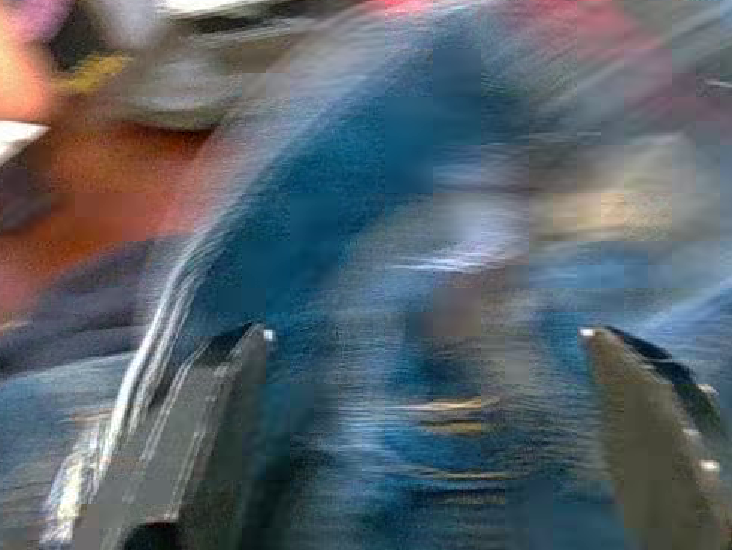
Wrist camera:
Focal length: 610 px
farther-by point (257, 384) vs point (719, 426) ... 2.3 cm.
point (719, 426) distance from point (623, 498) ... 2.2 cm.
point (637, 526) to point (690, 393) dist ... 2.1 cm.
